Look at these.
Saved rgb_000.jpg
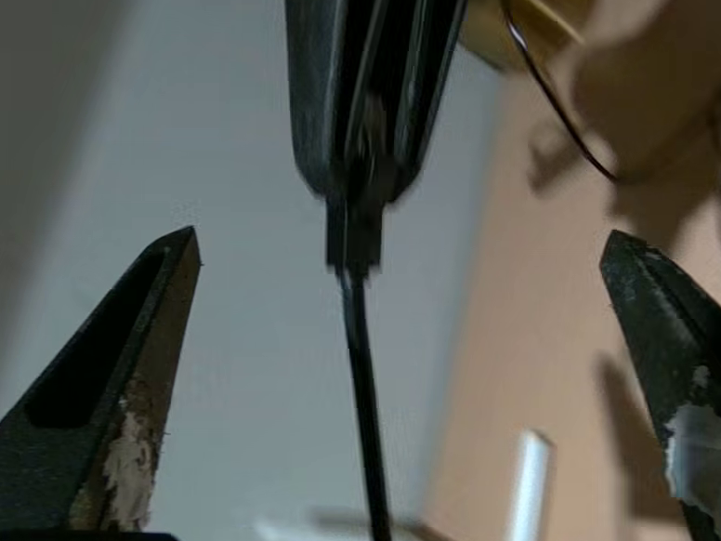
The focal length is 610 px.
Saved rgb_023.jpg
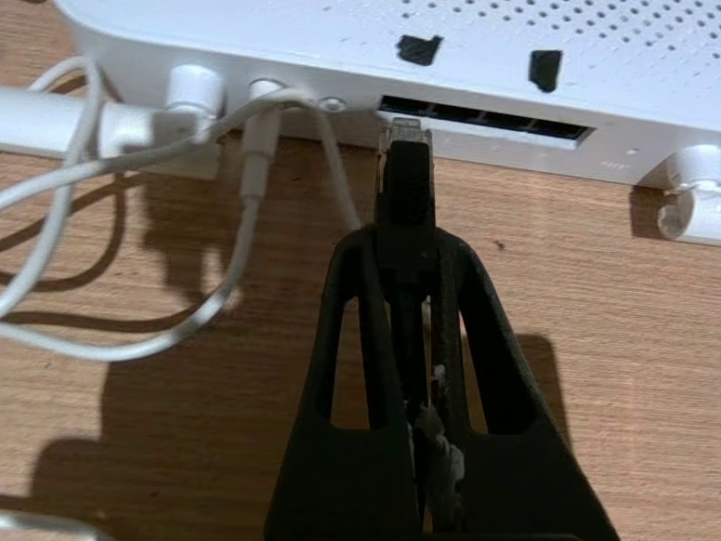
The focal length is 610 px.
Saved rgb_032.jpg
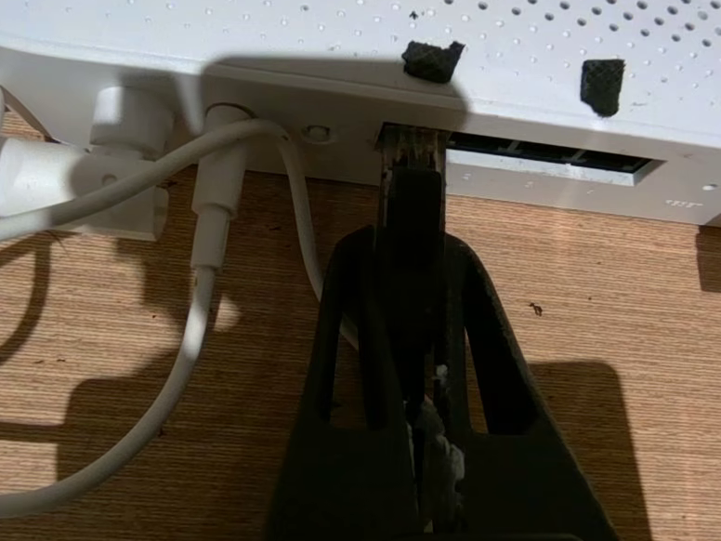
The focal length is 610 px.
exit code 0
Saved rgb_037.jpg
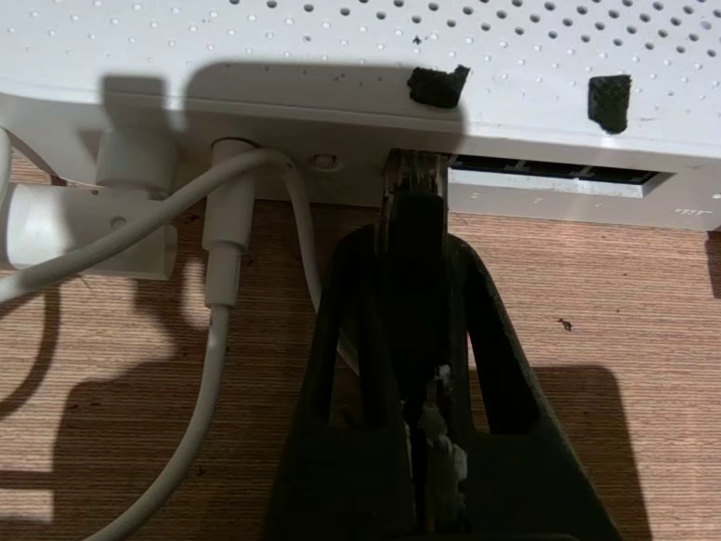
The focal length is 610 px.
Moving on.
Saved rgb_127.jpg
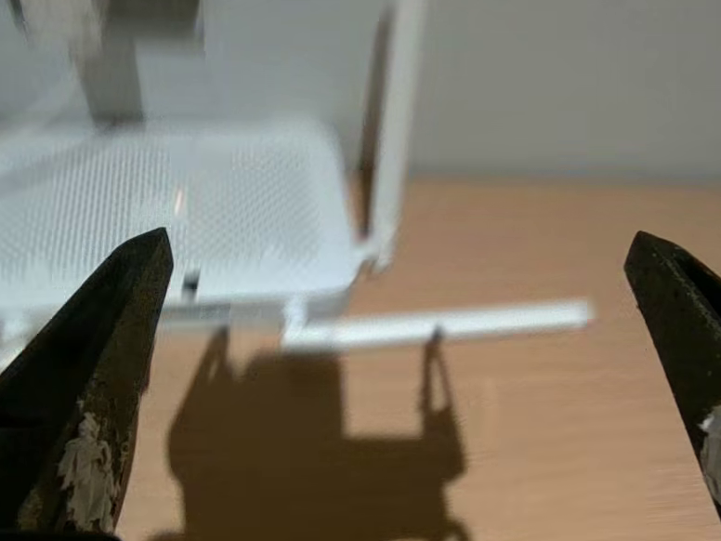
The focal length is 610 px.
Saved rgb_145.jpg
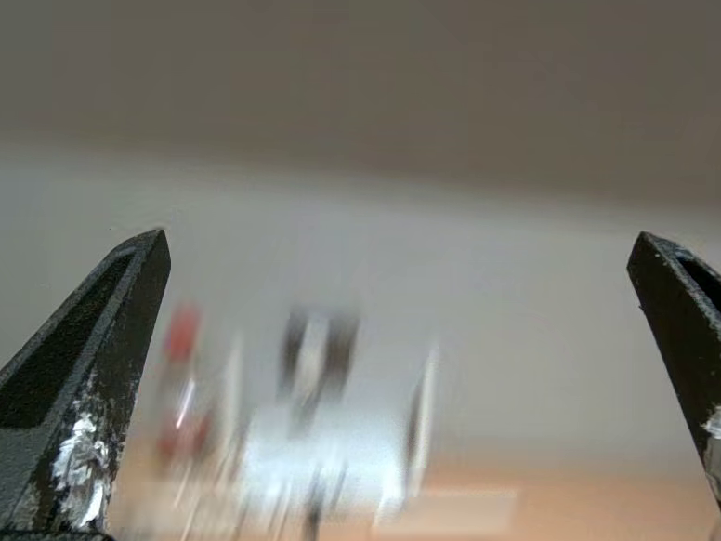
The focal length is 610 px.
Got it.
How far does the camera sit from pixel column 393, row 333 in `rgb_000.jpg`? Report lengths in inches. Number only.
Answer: 23.3
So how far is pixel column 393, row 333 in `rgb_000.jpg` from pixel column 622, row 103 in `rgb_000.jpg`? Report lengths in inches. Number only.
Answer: 11.5
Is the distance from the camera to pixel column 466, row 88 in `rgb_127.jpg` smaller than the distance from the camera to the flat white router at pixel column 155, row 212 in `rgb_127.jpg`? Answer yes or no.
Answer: No
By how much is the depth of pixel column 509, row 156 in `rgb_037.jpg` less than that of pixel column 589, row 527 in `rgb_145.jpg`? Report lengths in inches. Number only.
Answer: 23.7
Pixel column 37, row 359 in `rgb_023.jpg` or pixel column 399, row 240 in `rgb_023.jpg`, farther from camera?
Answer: pixel column 37, row 359 in `rgb_023.jpg`
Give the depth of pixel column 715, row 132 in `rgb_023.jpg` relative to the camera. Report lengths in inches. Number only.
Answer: 5.9
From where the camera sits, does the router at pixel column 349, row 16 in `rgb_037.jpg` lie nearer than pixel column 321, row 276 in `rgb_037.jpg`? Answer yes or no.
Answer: Yes
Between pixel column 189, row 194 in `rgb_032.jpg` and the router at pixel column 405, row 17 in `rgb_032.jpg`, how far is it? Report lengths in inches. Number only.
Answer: 2.2
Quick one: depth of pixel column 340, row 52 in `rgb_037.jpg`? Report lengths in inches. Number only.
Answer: 4.0
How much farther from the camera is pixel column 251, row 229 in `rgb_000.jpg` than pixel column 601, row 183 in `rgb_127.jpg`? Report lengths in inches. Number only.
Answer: 3.4
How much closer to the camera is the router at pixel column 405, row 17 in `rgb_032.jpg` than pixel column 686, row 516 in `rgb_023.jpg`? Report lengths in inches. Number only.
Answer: 2.0
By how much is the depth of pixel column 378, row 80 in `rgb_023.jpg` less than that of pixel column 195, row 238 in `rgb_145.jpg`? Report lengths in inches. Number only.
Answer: 23.8
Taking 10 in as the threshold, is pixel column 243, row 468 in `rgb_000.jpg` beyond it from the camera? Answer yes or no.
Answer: Yes
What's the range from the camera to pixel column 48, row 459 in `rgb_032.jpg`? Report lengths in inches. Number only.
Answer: 4.2
